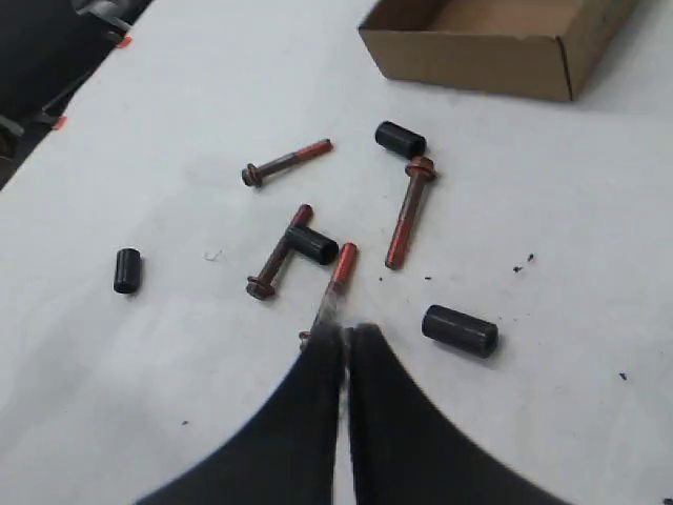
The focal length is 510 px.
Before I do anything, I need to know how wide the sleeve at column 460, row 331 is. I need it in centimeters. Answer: about 1.8 centimeters
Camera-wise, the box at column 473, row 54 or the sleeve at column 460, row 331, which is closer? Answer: the sleeve
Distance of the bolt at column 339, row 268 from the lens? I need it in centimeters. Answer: about 32.3 centimeters
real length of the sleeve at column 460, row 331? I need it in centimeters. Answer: about 3.8 centimeters
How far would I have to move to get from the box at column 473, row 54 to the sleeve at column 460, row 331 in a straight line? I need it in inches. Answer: about 7.0 inches
